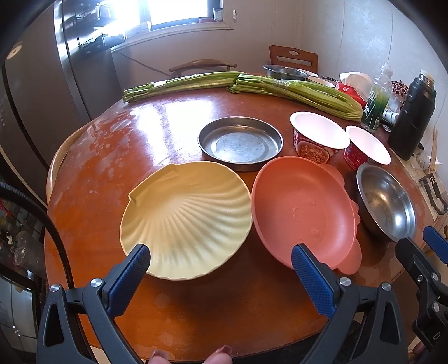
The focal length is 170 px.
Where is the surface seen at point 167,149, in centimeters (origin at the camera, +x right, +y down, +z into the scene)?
(-9.5, -8.1, 28.3)

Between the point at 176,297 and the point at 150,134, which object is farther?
the point at 150,134

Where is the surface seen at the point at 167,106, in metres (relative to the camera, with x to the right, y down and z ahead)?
(-0.148, -0.238, 0.400)

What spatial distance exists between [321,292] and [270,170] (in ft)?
0.552

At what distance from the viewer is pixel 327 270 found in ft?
0.238

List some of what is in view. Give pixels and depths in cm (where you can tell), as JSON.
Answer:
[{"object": "round wooden table", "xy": [117, 156], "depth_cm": 28.0}, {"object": "steel bowl", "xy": [387, 201]}, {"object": "yellow shell-shaped plate", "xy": [186, 218], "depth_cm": 19.6}, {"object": "pink plate", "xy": [304, 213], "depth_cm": 19.4}, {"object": "flat steel pan", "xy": [241, 142], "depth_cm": 28.6}]

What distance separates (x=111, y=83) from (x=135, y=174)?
1.111 metres

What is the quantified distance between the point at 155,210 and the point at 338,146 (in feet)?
0.886

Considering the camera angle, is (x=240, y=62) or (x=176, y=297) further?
(x=240, y=62)

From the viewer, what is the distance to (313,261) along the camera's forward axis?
82 mm

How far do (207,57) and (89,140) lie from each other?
113.3 cm

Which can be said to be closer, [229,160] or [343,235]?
[343,235]

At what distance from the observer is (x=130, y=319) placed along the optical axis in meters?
0.127

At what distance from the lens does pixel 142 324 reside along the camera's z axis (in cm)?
12.5

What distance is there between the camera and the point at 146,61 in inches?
35.13

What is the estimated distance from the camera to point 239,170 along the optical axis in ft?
0.776

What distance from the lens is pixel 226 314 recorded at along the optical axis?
137 mm

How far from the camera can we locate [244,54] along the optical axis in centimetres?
99.7
